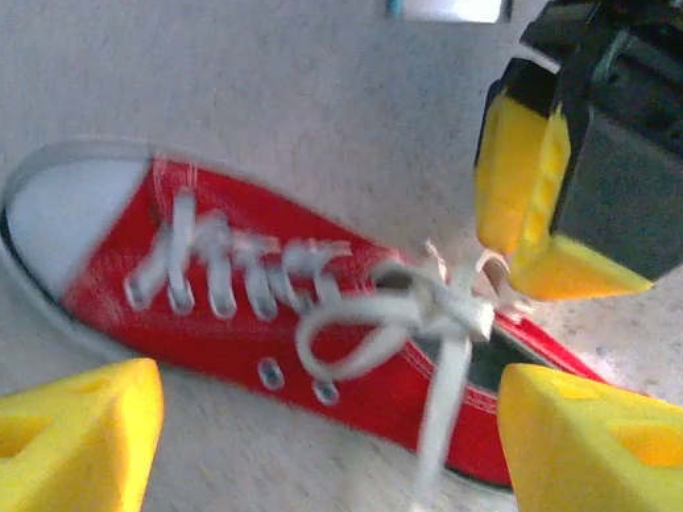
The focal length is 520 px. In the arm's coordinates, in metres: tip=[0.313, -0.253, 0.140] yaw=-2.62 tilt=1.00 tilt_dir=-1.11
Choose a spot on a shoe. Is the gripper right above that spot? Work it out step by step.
Shoe: at (165, 256)
Where the gripper would land: (301, 449)
Offset right in the image: about -0.055 m
Offset up in the image: about 0.061 m
Image right, in the arm's axes = (cos(yaw), sin(yaw)) = (cos(-2.62), sin(-2.62)) = (-0.867, -0.498)
Image up, in the arm's axes = (-sin(yaw), cos(yaw)) = (0.498, -0.867)
Move = offset right * image right + offset up * image up = -0.055 * (-0.867, -0.498) + 0.061 * (0.498, -0.867) = (0.078, -0.025) m
New position = tip + move = (0.313, -0.253) + (0.078, -0.025) = (0.391, -0.278) m
Distance to move = sqrt(0.078^2 + (-0.025)^2) = 0.082 m
Lined up (within 0.02 m)? 0.082 >= 0.02, so no
